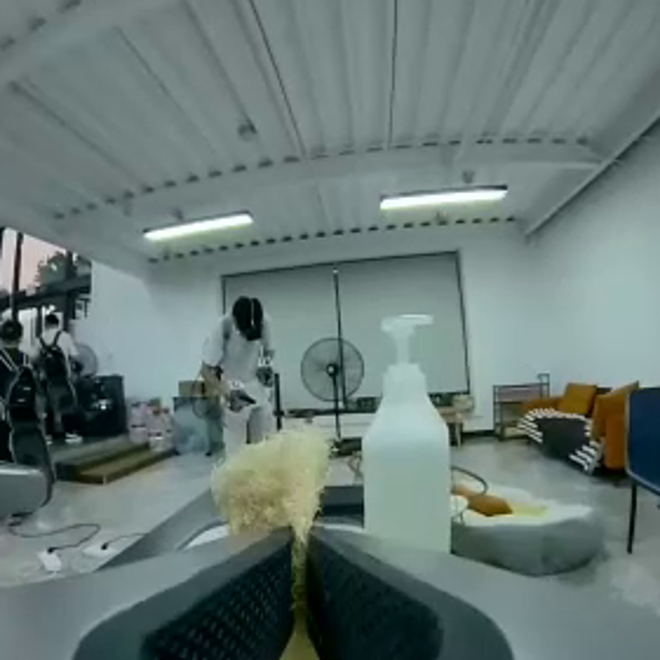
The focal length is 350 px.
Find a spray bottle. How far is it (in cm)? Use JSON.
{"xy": [407, 456], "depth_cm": 25.5}
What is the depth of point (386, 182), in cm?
339.9
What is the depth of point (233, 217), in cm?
333.2
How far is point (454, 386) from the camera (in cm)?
449.6
